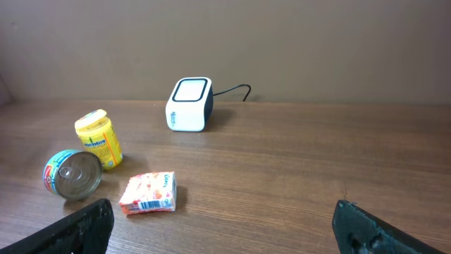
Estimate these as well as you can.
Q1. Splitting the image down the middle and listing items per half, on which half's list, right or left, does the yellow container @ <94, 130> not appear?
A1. right

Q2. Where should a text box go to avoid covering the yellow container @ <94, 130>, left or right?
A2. right

